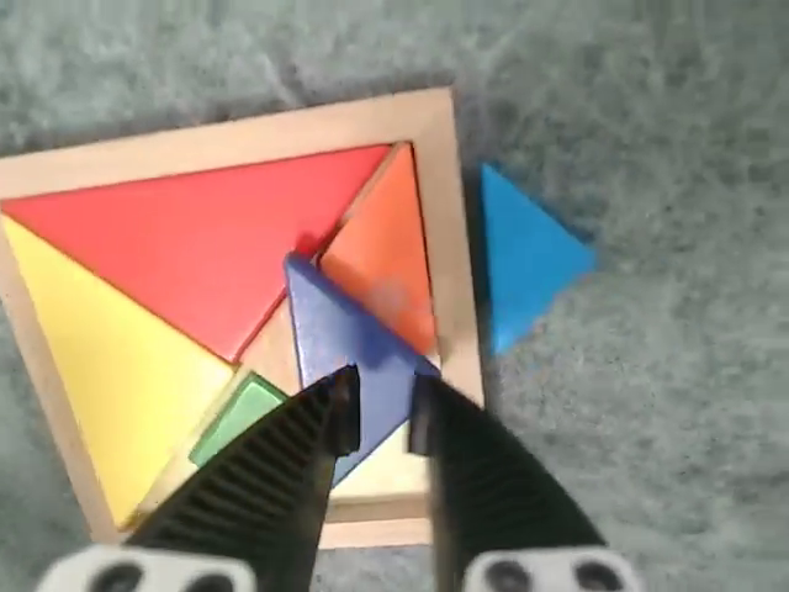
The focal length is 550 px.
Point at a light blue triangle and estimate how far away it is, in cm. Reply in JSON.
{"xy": [524, 264], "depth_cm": 13.1}
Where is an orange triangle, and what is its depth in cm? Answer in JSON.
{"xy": [388, 264], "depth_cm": 13.2}
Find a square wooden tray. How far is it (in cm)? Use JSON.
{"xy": [248, 130], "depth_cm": 12.4}
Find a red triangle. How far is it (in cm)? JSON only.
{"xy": [211, 241], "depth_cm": 13.3}
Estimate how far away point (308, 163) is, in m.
0.125
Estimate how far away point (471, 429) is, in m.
0.105
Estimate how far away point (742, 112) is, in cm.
12.3
